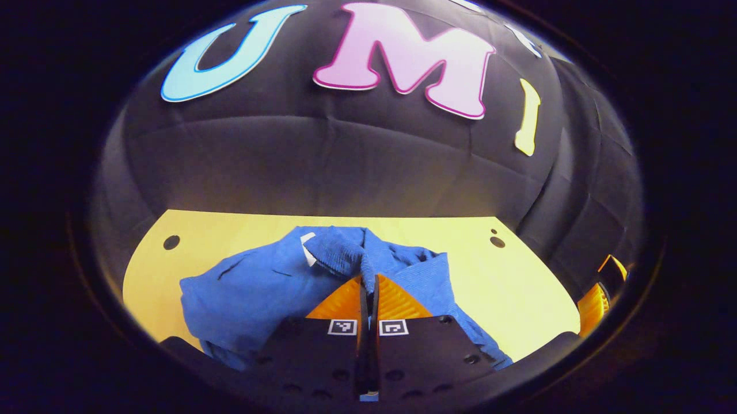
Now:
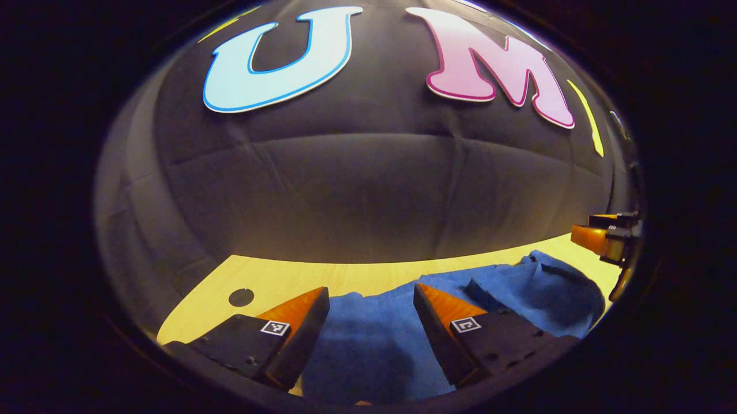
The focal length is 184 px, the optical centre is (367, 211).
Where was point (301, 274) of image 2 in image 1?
[214, 223]
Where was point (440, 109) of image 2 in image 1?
[321, 97]
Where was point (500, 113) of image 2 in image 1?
[381, 100]
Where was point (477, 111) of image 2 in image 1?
[356, 98]
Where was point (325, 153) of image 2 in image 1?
[232, 131]
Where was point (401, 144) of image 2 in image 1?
[284, 124]
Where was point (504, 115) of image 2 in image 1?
[385, 101]
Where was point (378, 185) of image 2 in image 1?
[265, 155]
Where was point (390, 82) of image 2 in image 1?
[288, 75]
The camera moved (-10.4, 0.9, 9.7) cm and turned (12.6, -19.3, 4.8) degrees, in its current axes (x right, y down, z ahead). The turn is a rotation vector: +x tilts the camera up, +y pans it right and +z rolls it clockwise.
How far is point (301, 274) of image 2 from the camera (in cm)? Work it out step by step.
Same point in image 1: (214, 223)
Lens distortion: too large to triangulate
Estimated depth ≈ 30.7 cm
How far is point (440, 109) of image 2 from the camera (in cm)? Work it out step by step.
Same point in image 1: (321, 97)
Lens distortion: too large to triangulate
Estimated depth ≈ 21.4 cm
